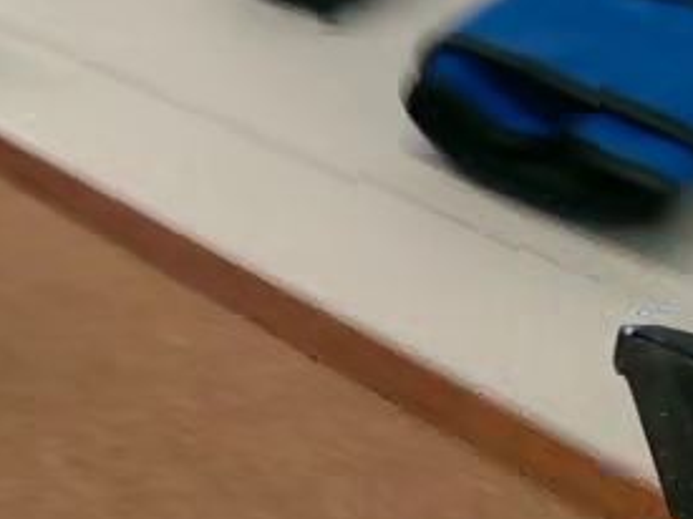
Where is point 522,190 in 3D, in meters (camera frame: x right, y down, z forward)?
(0.066, -0.027, 0.401)

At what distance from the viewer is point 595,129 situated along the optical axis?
37.0 cm

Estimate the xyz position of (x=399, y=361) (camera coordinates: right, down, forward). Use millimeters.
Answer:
(15, 31, 304)

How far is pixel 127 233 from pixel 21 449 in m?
0.106

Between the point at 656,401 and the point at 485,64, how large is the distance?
315 millimetres

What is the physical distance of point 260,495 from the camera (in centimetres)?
25.4

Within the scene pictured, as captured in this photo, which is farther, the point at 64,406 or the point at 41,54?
the point at 41,54

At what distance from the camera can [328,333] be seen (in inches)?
12.26

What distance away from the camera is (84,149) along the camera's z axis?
16.29 inches

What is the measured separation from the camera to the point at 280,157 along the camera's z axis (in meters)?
0.423

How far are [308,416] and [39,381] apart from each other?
3.08 inches

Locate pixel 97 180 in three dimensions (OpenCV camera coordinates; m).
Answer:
(-0.102, -0.033, 0.397)

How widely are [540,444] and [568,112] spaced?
0.154 metres

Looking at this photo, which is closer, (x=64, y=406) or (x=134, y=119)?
(x=64, y=406)

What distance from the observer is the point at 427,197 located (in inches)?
15.96

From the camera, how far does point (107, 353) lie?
11.42 inches

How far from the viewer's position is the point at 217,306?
315mm

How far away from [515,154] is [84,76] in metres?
0.206

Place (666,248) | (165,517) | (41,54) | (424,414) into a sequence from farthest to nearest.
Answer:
(41,54) > (666,248) > (424,414) > (165,517)

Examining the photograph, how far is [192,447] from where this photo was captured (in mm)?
264

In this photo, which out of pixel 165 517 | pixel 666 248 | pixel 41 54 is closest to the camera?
pixel 165 517

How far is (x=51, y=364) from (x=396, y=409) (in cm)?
10.1
